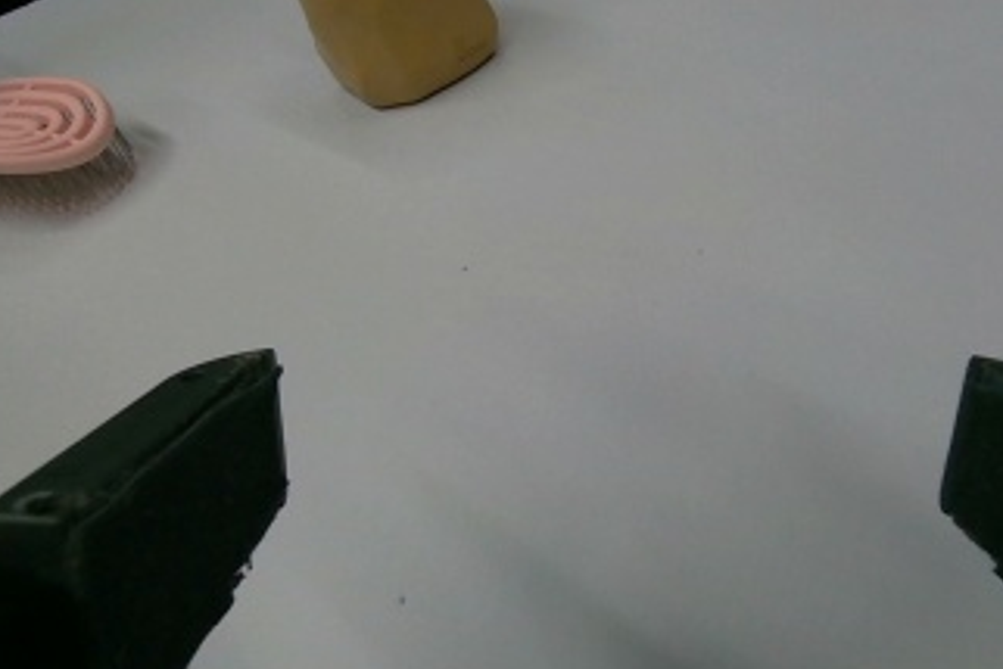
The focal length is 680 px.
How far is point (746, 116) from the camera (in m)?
0.259
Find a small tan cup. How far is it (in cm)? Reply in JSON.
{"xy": [400, 17], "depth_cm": 28.3}
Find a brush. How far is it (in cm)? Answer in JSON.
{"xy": [29, 147], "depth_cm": 29.0}
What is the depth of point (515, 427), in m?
0.186
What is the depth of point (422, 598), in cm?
16.0
